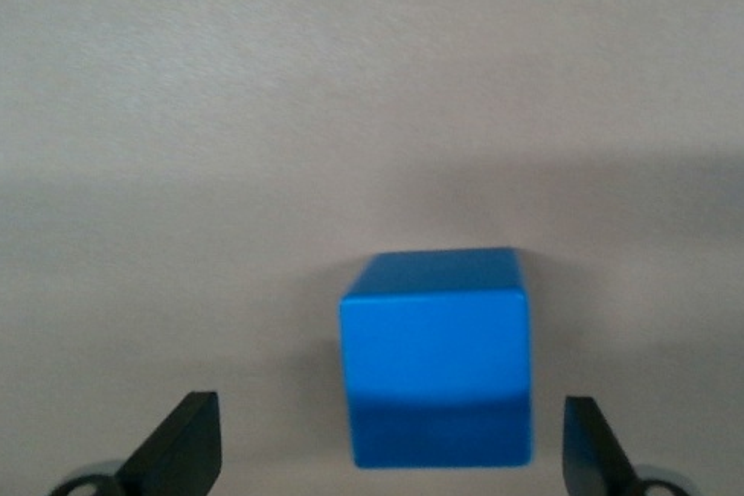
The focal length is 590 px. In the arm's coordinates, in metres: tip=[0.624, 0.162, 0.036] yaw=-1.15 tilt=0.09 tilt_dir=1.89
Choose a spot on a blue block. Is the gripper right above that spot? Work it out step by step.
Blue block: pixel (436, 353)
Where the gripper would land: (398, 411)
Error right in the picture ≈ 0.012 m
Error up in the picture ≈ 0.020 m
Picture right, in the arm's axes = (cos(yaw), sin(yaw)) = (cos(-1.15), sin(-1.15)) = (0.408, -0.913)
Picture up, in the arm's axes = (-sin(yaw), cos(yaw)) = (0.913, 0.408)
Move = error right × picture right + error up × picture up = 0.012 × (0.408, -0.913) + 0.020 × (0.913, 0.408) = (0.023, -0.003) m
Goal = tip + move = (0.624, 0.162) + (0.023, -0.003) = (0.647, 0.159) m
Length of the move = √(0.023² + (-0.003)²) = 0.023 m
Lined up (within 0.02 m)? 0.023 ≥ 0.02, so no
